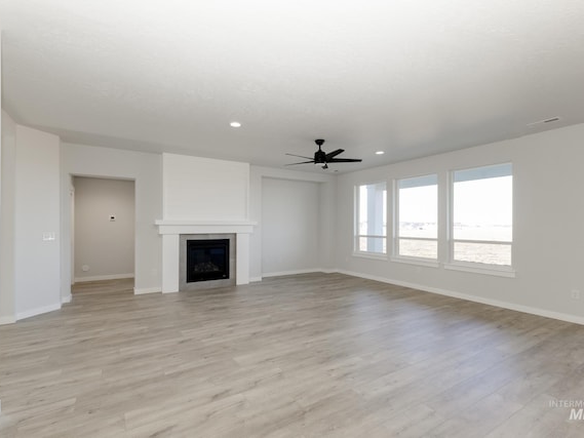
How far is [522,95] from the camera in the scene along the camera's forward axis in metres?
3.23

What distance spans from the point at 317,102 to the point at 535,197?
12.5 ft

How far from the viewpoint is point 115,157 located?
19.0ft

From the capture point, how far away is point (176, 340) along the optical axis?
361cm

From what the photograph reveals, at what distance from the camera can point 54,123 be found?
4.35 m

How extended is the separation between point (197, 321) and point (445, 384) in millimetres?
3118

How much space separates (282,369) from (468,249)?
14.6 ft

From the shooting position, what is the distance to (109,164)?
5737 mm

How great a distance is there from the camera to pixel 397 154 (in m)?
6.06

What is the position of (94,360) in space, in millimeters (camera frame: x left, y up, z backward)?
(1958, -1407, -3077)

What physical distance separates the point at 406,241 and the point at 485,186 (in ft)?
6.40

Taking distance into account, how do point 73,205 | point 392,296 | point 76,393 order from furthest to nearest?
point 73,205, point 392,296, point 76,393

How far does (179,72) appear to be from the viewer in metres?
2.83

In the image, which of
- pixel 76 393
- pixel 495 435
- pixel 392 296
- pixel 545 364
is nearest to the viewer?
pixel 495 435

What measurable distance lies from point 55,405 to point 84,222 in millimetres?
5677

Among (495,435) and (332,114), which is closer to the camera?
(495,435)

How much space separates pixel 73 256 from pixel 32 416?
18.2 ft

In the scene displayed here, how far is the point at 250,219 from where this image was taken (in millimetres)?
7215

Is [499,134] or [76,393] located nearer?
[76,393]

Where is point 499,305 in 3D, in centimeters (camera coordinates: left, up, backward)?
(-345, -143, -504)

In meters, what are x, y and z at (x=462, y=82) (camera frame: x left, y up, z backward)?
(-1.65, 1.32, -2.93)

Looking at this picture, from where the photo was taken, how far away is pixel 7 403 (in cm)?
234

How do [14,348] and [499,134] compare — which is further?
[499,134]
